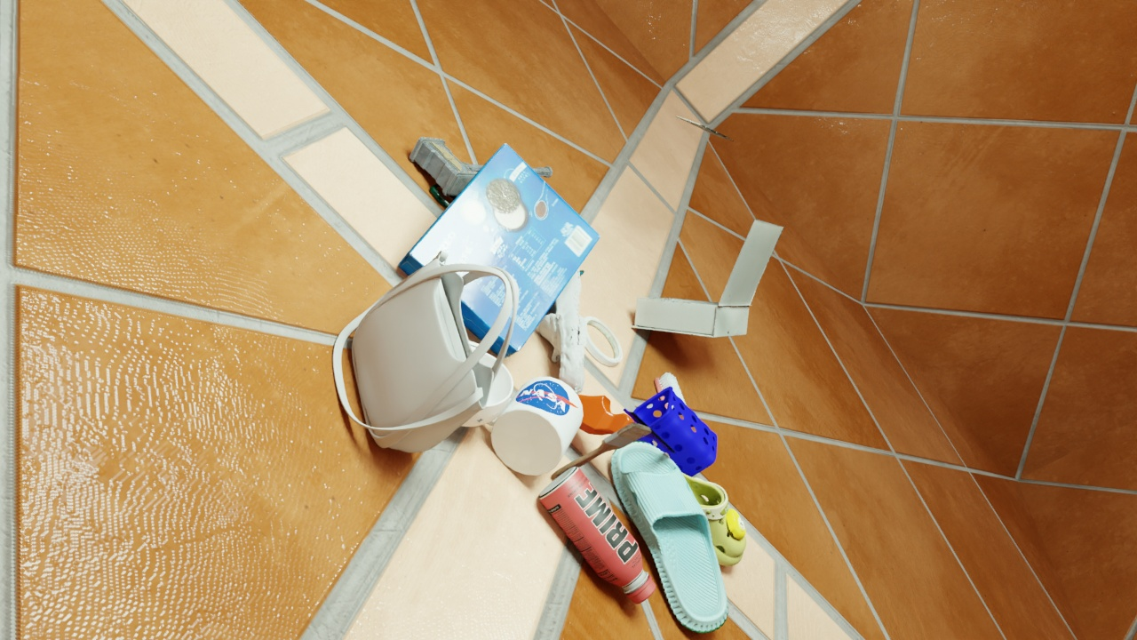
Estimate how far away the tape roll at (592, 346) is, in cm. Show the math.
Edge pixels: (580, 318), (619, 363)
Physical span parallel to the image plane ≈ 9.9 cm
Span in pixels = √((619 - 580)² + (363 - 318)²) = 60 px
Focal length ≈ 820 px
Depth = focal length · physical span / span in pixels = 820 · 9.9 / 60 = 135.3 cm
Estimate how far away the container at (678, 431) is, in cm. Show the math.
Edge pixels: (645, 400), (708, 467)
Physical span parallel to the image plane ≈ 14.3 cm
Span in pixels = √((708 - 645)² + (467 - 400)²) = 92 px
Depth = focal length · physical span / span in pixels = 820 · 14.3 / 92 = 127.5 cm
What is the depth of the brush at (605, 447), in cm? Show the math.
Edge pixels: (551, 476), (649, 427)
Physical span parallel to the image plane ≈ 13.6 cm
Span in pixels = √((649 - 551)² + (476 - 427)²) = 110 px
Depth = focal length · physical span / span in pixels = 820 · 13.6 / 110 = 101.4 cm
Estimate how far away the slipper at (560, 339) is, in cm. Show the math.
Edge pixels: (573, 275), (580, 392)
Physical span parallel to the image plane ≈ 17.8 cm
Span in pixels = √((580 - 573)² + (392 - 275)²) = 117 px
Depth = focal length · physical span / span in pixels = 820 · 17.8 / 117 = 124.8 cm
